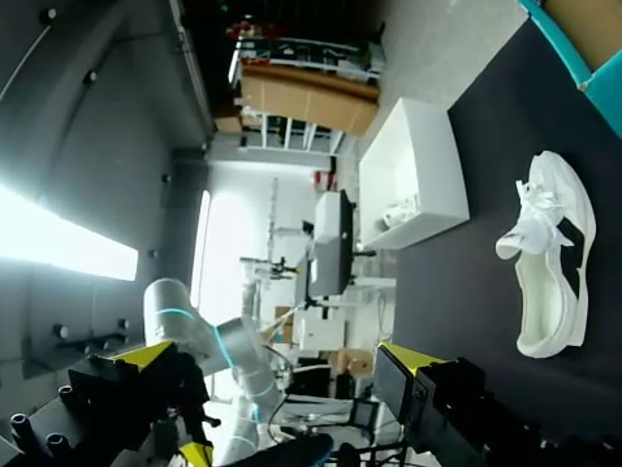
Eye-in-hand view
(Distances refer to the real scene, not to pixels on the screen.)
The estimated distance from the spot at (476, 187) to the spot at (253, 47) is 11 ft.
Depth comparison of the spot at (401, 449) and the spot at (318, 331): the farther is the spot at (318, 331).
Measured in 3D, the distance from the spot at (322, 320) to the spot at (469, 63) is 12 ft.
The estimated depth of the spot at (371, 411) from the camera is 6 ft.
